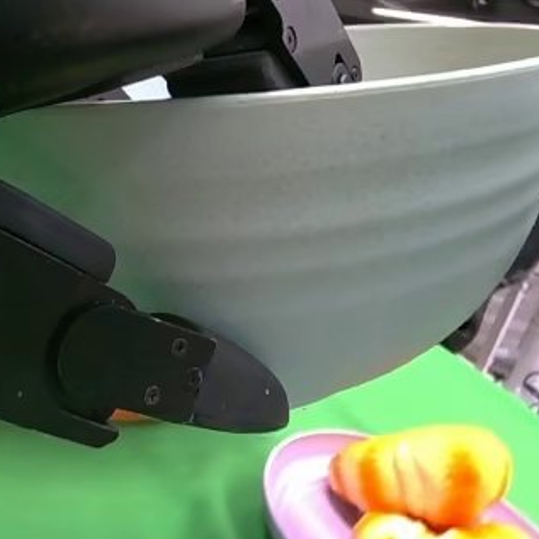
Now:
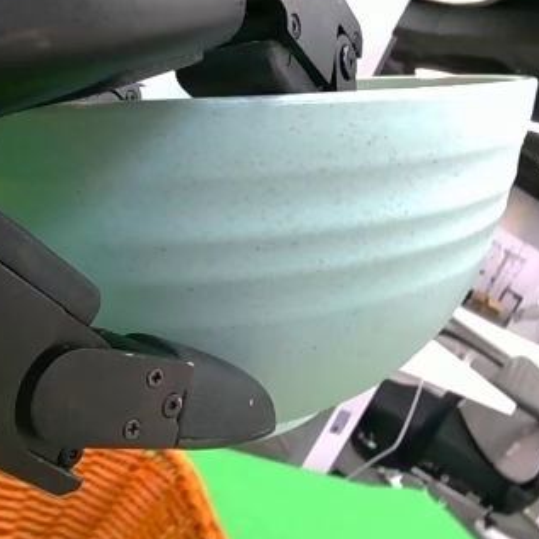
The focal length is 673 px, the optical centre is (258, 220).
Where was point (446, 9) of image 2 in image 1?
out of view
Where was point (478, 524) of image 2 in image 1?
hidden
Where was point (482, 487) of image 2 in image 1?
hidden
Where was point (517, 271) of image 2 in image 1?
hidden
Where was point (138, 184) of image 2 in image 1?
moved
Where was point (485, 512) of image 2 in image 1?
hidden
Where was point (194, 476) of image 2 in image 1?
hidden
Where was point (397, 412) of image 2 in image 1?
hidden
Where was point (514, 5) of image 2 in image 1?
out of view
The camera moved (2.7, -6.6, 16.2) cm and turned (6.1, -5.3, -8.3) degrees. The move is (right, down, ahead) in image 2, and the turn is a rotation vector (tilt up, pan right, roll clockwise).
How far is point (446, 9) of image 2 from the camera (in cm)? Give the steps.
In image 1: out of view, so can't triangulate
Depth by eye ≈ 541.0 cm
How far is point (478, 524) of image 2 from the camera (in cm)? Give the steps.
In image 1: hidden, so can't triangulate
Depth by eye ≈ 232.6 cm
